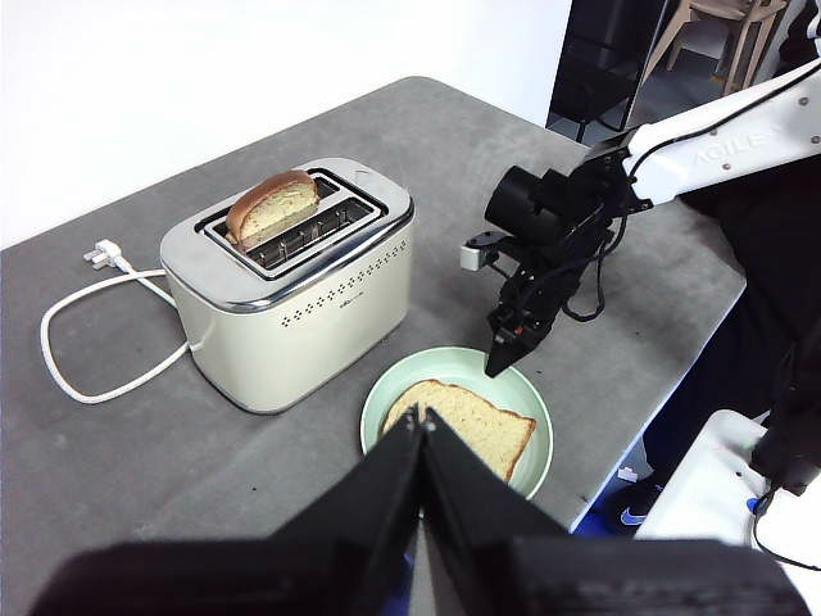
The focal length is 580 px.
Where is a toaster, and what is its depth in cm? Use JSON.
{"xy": [277, 315], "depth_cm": 52.1}
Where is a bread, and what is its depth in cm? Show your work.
Location: (286, 198)
Edges: (229, 229), (314, 183)
Apparent size = √((314 - 229)² + (229 - 183)²) = 97 px
True size ≈ 9.5 cm
Depth = focal length × true size / apparent size = 580 × 9.5 / 97 = 56.8 cm
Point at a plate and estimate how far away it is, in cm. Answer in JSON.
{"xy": [452, 365], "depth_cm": 67.9}
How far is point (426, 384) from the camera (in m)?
0.657
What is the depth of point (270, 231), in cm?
56.4
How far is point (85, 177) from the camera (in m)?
0.825
